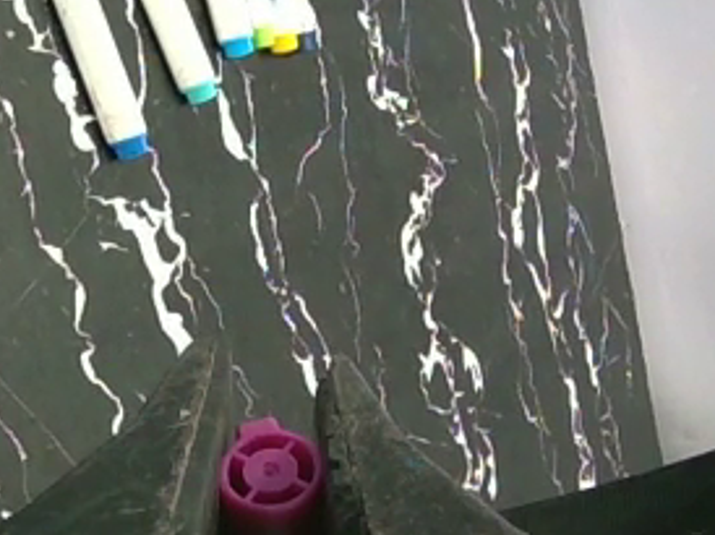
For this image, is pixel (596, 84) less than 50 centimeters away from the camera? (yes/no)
no
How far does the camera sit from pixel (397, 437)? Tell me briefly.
Estimated at 10.9 centimeters.
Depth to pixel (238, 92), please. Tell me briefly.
Looks like 37.3 centimeters.
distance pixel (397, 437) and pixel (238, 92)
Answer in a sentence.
It's about 28.1 centimeters.
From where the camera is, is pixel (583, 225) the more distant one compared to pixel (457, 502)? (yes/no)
yes
